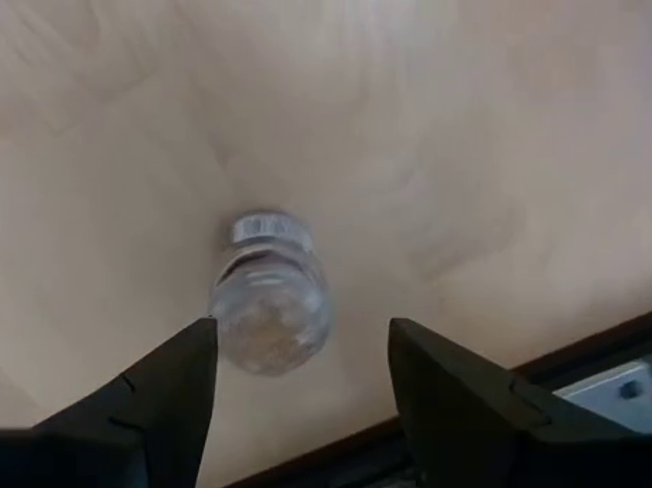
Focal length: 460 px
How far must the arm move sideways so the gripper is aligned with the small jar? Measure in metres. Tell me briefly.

It's 0.007 meters left.

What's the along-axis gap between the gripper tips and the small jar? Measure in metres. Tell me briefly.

Estimated 0.023 meters.

